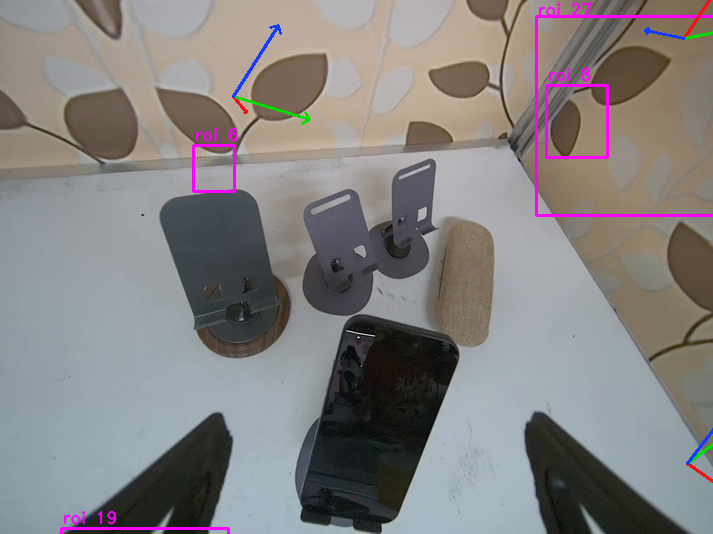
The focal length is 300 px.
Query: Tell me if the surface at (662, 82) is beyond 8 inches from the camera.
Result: Yes.
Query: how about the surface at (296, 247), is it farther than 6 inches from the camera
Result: Yes.
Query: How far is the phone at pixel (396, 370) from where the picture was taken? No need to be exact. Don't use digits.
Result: Seven inches.
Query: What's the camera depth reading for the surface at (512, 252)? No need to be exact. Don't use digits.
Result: Seventeen inches.
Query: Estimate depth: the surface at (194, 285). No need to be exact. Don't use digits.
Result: Ten inches.
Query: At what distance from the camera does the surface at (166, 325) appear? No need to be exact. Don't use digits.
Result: Thirteen inches.
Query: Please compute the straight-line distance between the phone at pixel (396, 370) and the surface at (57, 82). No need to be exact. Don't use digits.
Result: Seventeen inches.
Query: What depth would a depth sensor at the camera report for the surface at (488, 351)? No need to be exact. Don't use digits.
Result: Fourteen inches.
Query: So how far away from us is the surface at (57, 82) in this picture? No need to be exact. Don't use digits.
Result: Thirteen inches.
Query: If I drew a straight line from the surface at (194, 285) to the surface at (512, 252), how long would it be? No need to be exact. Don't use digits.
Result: Sixteen inches.
